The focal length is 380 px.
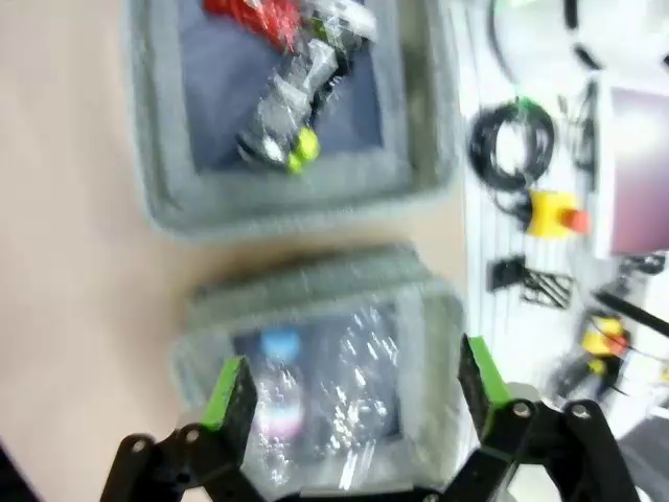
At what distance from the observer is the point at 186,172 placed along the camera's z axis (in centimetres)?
28.0

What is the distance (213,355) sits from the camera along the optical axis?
1.059ft

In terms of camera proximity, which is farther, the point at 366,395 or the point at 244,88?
the point at 366,395

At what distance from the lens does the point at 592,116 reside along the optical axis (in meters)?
0.529

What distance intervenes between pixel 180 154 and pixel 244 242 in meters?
0.094

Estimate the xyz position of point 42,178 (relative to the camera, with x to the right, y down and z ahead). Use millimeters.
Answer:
(-257, -69, 258)

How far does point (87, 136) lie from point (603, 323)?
2.993ft

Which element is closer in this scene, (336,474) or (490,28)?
(336,474)

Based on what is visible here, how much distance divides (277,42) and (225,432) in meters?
0.257

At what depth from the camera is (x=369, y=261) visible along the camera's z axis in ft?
0.939

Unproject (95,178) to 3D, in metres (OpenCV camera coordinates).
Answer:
(-0.203, -0.067, 0.274)

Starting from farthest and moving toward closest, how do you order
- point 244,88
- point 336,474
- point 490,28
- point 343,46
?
point 490,28
point 336,474
point 244,88
point 343,46

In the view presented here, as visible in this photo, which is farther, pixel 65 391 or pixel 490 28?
pixel 490 28

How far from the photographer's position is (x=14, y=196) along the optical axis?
0.826ft

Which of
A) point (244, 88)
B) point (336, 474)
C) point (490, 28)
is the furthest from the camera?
point (490, 28)

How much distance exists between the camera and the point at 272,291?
27.5cm

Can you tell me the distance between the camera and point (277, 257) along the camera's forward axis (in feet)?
1.107

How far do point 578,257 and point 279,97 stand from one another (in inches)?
25.24

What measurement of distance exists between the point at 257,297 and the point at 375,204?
0.108m

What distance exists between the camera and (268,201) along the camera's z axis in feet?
0.988

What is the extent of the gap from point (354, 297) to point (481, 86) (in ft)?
1.346

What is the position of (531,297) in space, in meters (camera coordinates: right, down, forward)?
(0.343, 0.071, 0.599)

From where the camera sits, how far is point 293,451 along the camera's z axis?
0.338m
